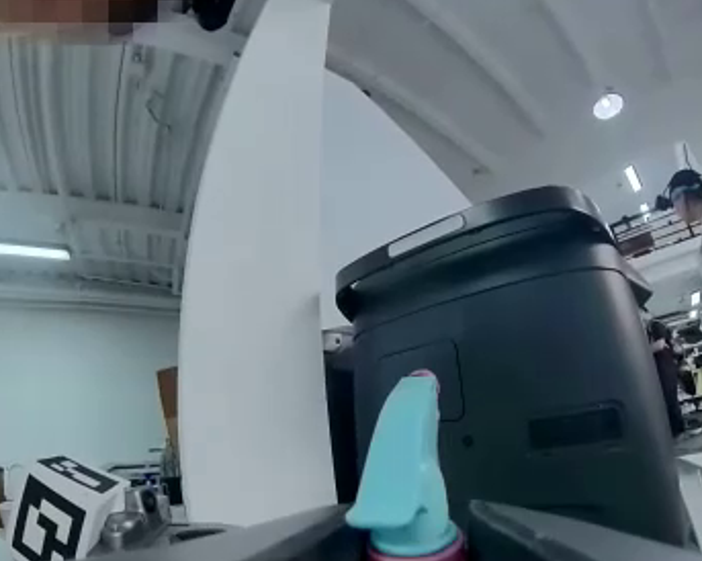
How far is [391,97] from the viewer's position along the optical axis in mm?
4432

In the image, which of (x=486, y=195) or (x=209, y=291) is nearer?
(x=209, y=291)

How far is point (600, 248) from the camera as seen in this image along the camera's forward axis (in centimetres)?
35.8

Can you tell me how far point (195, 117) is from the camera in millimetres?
1939

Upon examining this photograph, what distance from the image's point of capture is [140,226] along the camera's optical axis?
2613mm

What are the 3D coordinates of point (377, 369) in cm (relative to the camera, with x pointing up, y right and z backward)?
(-15.3, 4.3, -51.8)

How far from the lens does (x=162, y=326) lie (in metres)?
3.685

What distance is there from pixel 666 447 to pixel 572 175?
605.4 cm

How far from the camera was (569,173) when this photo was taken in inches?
184.75

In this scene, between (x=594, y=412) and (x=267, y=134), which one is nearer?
(x=594, y=412)

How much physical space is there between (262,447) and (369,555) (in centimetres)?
42.7

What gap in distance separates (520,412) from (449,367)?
0.404 ft

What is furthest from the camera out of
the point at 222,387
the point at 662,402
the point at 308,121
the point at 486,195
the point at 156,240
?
the point at 486,195

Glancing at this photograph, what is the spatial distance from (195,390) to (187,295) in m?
0.144

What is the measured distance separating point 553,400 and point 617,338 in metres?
0.119

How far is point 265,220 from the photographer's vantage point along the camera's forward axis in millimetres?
607

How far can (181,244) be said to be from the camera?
2851mm

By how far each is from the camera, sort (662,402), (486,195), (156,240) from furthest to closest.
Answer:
1. (486,195)
2. (156,240)
3. (662,402)

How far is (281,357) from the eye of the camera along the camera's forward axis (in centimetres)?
51.7

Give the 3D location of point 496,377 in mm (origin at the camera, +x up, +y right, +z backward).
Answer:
(-126, 193, -367)

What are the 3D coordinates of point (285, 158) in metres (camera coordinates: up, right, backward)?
(0.269, -0.147, -0.699)

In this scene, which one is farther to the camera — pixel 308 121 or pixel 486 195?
pixel 486 195

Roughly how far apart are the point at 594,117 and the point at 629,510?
5.957m
